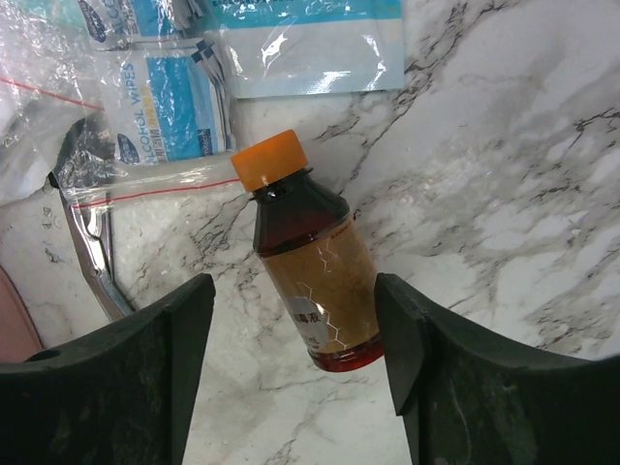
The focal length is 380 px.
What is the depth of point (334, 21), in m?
0.15
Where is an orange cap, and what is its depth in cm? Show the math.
Pixel: (270, 161)
Edges: (239, 175), (301, 146)
Span in the image = sqrt((301 - 239)**2 + (175 - 146)**2) = 68 px
True span ~ 2.6 cm
Depth = focal length * true span / span in the image = 380 * 2.6 / 68 = 14.5 cm
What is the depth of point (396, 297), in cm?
11.6
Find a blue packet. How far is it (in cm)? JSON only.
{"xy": [310, 39], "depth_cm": 15.5}
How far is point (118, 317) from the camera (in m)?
0.20
